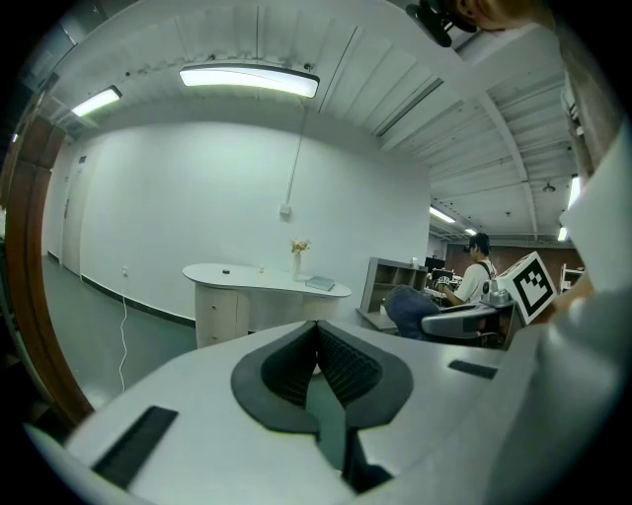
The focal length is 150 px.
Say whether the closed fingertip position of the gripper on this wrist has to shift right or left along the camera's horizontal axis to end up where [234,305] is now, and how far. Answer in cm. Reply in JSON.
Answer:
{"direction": "left", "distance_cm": 52.6}

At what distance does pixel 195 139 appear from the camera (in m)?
1.077

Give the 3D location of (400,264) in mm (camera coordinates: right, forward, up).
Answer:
(995, 1662, -174)

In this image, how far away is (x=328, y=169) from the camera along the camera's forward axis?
4.860 ft

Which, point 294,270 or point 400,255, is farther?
point 400,255

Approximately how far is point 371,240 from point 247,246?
1.316m

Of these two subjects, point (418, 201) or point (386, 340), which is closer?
point (386, 340)

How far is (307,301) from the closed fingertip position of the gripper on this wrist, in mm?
993

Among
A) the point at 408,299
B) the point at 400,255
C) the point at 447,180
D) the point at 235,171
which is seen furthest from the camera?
the point at 447,180

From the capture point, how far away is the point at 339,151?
151.0 centimetres

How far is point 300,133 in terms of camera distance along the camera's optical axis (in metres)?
1.380

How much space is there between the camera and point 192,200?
1133mm

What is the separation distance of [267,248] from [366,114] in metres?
1.906

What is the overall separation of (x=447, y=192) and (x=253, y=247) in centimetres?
379.0

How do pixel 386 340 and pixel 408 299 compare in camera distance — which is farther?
pixel 408 299

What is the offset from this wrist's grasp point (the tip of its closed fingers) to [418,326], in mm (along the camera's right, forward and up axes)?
(138, 70, -58)

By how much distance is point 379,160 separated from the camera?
1.667 meters

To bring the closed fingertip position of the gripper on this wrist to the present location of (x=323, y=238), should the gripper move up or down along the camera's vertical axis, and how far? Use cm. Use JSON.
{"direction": "up", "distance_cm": 17.6}

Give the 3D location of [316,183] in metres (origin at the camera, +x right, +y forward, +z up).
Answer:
(-0.010, 1.453, 0.679)

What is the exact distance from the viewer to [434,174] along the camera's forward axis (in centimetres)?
211.3

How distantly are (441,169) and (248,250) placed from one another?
3.099 meters

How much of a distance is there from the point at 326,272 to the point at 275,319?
0.702 meters

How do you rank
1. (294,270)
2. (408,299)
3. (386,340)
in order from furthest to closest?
(294,270)
(408,299)
(386,340)

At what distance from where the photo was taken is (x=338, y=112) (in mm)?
1418

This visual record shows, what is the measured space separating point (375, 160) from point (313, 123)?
0.872m

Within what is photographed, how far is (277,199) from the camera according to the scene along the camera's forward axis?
1357mm

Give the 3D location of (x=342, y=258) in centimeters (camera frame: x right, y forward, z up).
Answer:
(26.0, 156.2, -9.0)
